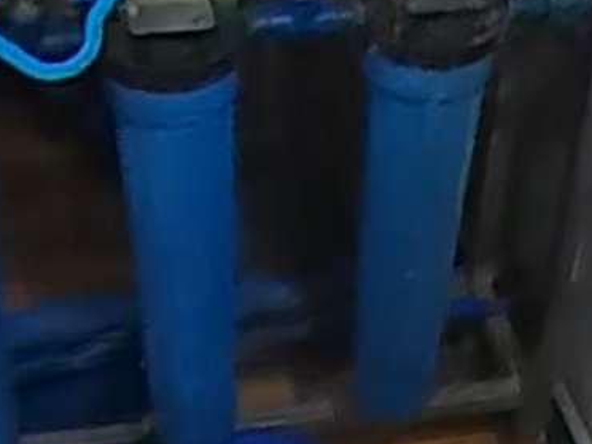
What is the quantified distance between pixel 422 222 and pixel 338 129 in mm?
141

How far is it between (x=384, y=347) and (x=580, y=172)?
1.273 ft

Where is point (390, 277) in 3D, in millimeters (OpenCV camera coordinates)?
(117, 69, 1501)

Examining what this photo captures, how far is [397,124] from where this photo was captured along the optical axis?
121.3 cm

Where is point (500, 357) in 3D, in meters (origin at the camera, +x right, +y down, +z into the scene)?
(0.292, 0.193, 1.731)

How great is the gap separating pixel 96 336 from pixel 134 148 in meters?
0.499

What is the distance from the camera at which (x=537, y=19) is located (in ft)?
3.724

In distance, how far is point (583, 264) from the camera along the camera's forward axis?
1.452 m

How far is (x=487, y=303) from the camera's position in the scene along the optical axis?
1671 mm

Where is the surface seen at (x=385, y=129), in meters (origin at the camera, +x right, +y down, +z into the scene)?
(0.091, -0.094, 1.235)

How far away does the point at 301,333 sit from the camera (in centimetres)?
167.0

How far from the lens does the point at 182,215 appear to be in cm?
143.8

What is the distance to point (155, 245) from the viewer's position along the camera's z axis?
5.095ft

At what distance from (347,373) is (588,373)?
1.128ft

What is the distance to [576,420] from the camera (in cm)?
156.6

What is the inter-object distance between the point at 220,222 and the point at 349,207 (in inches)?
6.31

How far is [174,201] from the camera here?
4.561 ft
